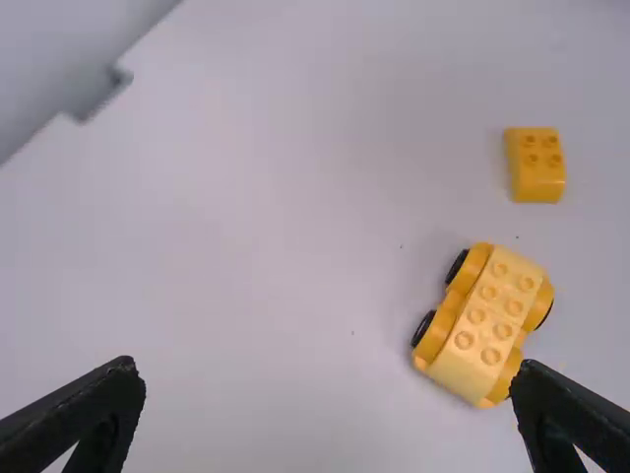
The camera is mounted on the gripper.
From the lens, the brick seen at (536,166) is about 27.5 cm away.
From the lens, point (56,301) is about 27.6 cm away.
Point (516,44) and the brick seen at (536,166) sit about 14.1 cm from each other.
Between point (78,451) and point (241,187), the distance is 23.8 cm.
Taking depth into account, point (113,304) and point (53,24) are 25.0 cm apart.
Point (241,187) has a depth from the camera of 30.2 cm.
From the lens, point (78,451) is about 8.0 cm away.
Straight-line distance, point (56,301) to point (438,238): 28.0 cm.
